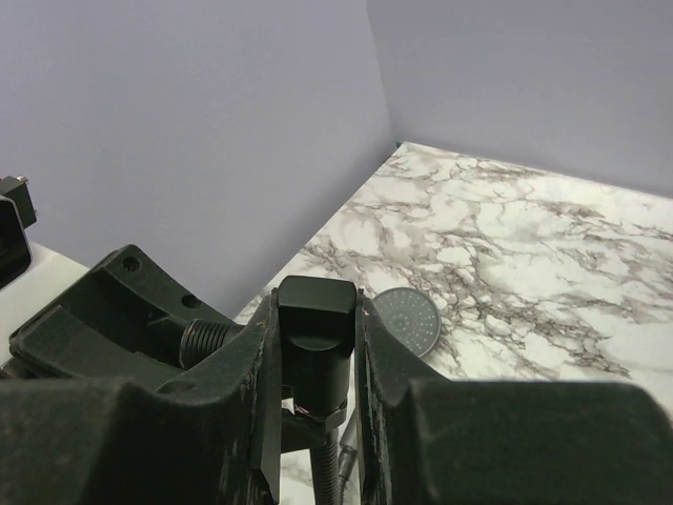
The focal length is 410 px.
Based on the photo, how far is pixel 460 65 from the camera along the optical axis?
736 mm

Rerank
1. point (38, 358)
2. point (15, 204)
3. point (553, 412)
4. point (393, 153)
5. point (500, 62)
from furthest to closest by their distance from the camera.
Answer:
1. point (393, 153)
2. point (500, 62)
3. point (15, 204)
4. point (38, 358)
5. point (553, 412)

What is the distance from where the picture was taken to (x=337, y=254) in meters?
0.763

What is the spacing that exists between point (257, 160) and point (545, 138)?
51.0cm

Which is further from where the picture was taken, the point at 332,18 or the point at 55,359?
the point at 332,18

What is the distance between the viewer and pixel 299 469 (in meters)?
0.531

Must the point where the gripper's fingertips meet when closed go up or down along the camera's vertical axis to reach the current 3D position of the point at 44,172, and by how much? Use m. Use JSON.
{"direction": "up", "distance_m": 0.115}

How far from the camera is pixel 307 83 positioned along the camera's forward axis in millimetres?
715

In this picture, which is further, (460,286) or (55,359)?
(460,286)

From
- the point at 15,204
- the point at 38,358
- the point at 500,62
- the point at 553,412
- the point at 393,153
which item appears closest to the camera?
the point at 553,412

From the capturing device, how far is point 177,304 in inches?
7.64

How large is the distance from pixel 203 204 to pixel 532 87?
0.572 meters

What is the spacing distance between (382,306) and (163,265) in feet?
1.106

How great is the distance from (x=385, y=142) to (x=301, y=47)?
32.6 centimetres

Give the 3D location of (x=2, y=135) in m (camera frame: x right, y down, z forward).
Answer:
(-0.356, -0.126, 0.431)

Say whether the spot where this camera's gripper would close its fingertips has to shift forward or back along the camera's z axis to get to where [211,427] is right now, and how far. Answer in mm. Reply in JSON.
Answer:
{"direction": "back", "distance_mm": 93}

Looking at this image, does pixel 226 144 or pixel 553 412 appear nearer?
pixel 553 412

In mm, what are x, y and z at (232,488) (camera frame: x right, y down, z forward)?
(-18, 39, 69)

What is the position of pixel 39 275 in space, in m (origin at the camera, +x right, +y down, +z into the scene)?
(-0.134, 0.009, 0.183)

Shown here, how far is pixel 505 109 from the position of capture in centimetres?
74.3

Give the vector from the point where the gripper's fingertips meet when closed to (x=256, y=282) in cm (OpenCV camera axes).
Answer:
(-15.2, 3.3, 63.5)

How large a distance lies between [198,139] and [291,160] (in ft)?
0.634

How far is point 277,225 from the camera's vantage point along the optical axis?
77.7cm

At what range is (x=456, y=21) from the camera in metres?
0.684

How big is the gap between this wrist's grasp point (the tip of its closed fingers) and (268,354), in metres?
0.052

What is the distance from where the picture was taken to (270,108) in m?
0.675

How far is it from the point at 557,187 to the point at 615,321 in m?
0.279
